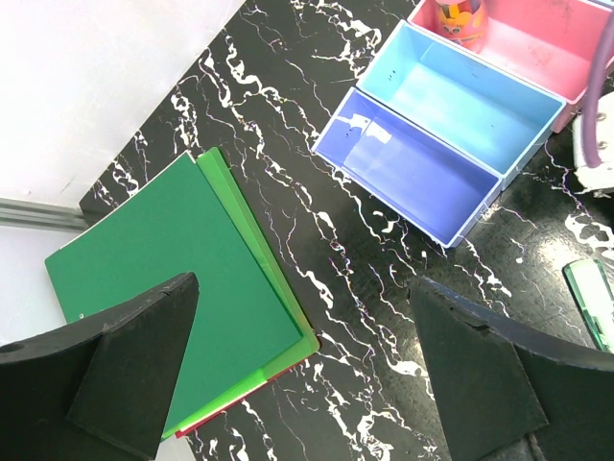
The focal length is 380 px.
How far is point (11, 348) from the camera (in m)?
0.072
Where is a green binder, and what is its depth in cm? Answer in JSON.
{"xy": [174, 230], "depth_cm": 52.0}
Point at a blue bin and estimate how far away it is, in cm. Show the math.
Location: (439, 189)
Endpoints: (332, 117), (479, 216)
Apparent size = sqrt((479 - 332)^2 + (216 - 117)^2) = 177 px
Actual size: about 16.9 cm
Depth = focal length * actual size / apparent size = 380 * 16.9 / 177 = 36.3 cm
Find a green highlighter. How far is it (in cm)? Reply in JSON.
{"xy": [587, 279], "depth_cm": 32.5}
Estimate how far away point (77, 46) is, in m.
0.460
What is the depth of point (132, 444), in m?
0.096
